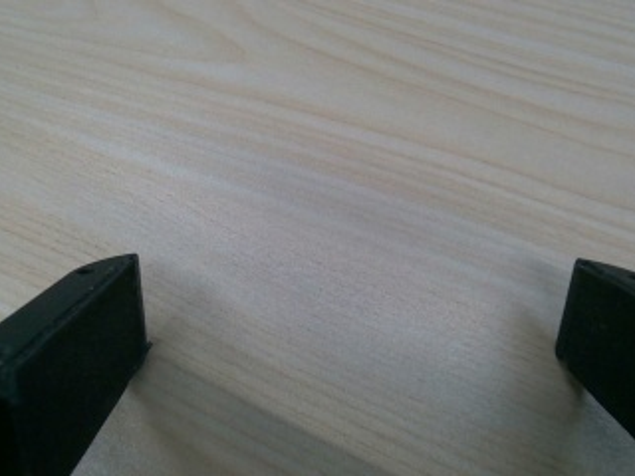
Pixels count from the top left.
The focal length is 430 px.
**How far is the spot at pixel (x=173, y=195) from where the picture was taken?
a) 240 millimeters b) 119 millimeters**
b

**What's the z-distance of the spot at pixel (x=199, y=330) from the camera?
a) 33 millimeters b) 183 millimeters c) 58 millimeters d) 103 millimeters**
d

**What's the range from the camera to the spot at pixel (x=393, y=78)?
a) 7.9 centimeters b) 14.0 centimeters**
b

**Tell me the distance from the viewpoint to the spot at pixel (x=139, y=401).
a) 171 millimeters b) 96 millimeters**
b

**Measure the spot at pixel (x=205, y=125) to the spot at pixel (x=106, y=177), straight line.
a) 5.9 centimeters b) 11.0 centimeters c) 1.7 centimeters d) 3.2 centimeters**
d

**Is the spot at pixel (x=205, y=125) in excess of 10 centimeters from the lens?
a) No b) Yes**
b

